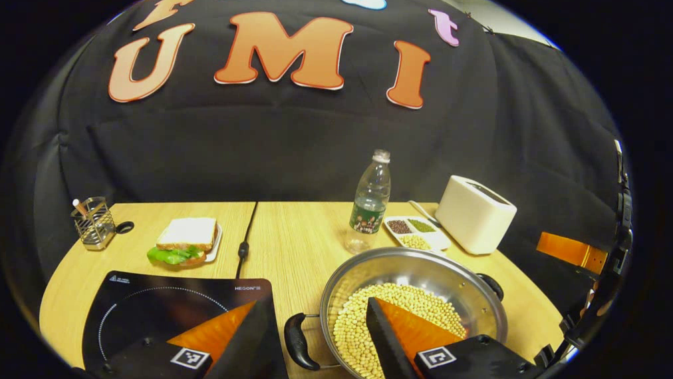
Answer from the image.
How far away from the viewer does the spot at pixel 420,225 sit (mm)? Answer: roughly 536 mm
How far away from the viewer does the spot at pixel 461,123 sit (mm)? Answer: roughly 577 mm
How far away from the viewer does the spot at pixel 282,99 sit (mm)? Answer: roughly 504 mm
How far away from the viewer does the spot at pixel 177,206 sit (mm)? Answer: roughly 465 mm
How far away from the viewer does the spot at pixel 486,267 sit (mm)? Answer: roughly 383 mm
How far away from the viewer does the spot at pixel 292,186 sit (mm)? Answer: roughly 617 mm
